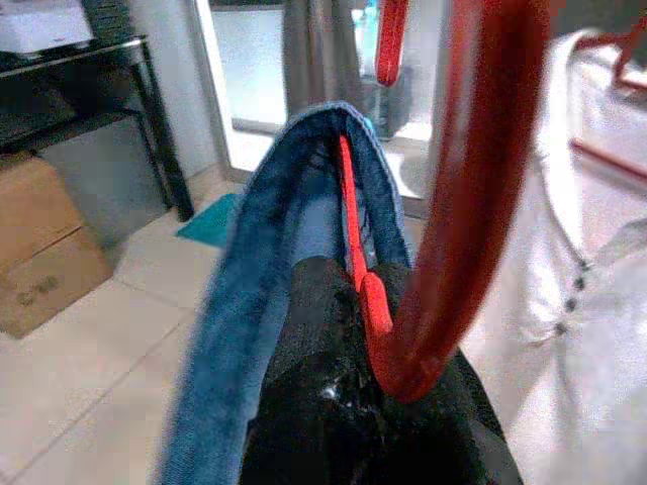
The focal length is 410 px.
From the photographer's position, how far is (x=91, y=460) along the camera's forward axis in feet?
2.81

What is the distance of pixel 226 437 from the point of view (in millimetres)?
175

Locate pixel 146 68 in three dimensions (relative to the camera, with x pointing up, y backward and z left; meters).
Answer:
(0.539, -1.296, 0.566)

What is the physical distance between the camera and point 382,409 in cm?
6.4

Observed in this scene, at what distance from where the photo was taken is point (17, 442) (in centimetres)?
90.3

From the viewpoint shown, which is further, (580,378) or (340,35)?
(340,35)

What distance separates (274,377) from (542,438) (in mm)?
448

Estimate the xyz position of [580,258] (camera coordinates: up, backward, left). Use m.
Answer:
(-0.018, -0.323, -0.207)

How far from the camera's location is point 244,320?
189 mm

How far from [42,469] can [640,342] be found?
42.33 inches

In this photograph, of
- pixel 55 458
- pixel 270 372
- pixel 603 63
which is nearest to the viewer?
pixel 270 372

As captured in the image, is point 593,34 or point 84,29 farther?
point 84,29

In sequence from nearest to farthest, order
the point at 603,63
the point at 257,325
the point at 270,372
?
the point at 270,372 → the point at 257,325 → the point at 603,63

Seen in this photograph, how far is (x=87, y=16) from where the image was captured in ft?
3.64

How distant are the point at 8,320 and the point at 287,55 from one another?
1.06 meters

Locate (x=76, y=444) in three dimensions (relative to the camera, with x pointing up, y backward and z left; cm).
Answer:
(-45.7, -88.5, 54.0)

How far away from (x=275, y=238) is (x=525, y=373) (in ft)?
1.14

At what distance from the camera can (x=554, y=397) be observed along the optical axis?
378 millimetres

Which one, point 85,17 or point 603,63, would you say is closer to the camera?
point 603,63

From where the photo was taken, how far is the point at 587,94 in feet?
0.97

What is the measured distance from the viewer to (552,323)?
0.36 meters

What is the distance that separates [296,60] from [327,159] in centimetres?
103.3

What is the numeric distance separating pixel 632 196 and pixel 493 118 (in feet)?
0.96
